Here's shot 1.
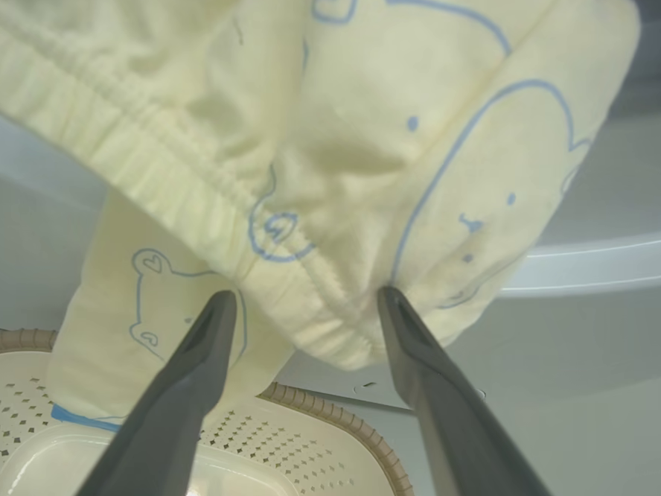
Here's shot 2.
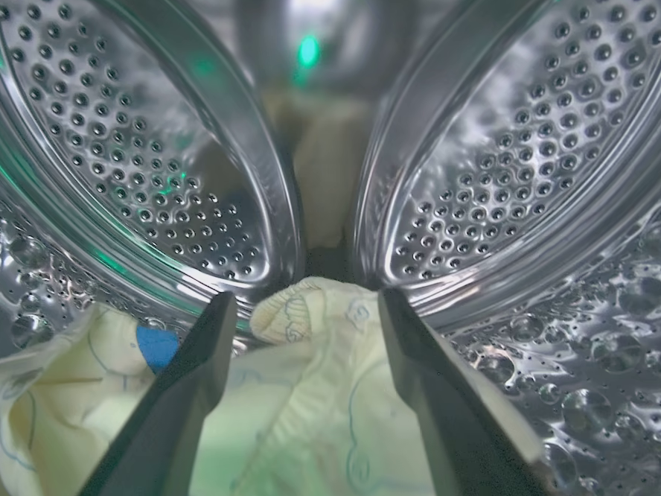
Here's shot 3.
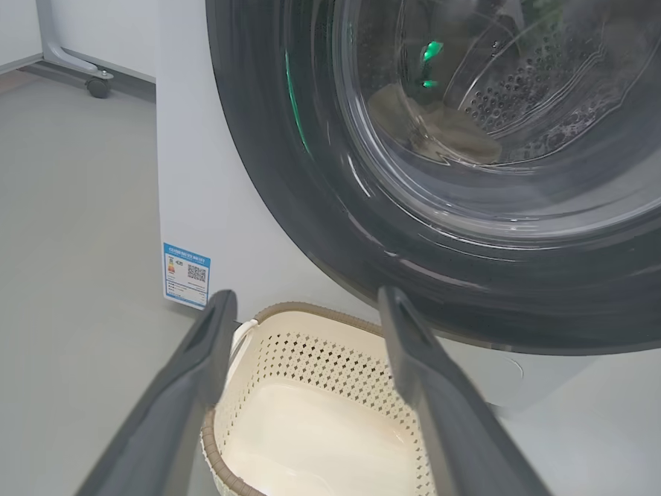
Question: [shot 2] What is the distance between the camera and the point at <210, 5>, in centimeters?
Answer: 17.7

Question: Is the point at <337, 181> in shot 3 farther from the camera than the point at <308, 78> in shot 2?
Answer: yes

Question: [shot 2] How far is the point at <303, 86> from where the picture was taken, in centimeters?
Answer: 20.1

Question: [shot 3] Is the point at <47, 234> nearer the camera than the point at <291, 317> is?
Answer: no

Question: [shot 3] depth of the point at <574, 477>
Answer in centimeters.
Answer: 54.2

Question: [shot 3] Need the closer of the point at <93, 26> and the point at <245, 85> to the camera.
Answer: point at <245, 85>

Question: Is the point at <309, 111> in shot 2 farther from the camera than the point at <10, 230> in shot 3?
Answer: no

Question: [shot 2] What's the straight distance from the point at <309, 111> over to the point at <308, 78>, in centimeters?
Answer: 1.8

